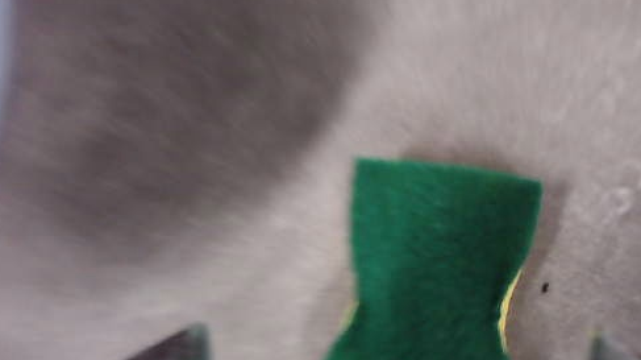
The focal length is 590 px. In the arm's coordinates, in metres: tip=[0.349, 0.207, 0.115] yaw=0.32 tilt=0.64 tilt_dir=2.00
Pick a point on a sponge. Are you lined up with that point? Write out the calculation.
Sponge: at (431, 319)
Going straight down, the gripper lands at: (415, 354)
Error right in the picture: about 0.005 m
Error up in the picture: about 0.011 m
Picture right, in the arm's axes = (cos(yaw), sin(yaw)) = (cos(0.32), sin(0.32)) = (0.949, 0.315)
Picture up, in the arm's axes = (-sin(yaw), cos(yaw)) = (-0.315, 0.949)
Move = error right * picture right + error up * picture up = 0.005 * (0.949, 0.315) + 0.011 * (-0.315, 0.949) = (0.001, 0.012) m
Target = tip + move = (0.349, 0.207) + (0.001, 0.012) = (0.350, 0.219) m
Distance to move = sqrt(0.001^2 + 0.012^2) = 0.012 m
Lined up (within 0.02 m)? 0.012 < 0.02, so yes
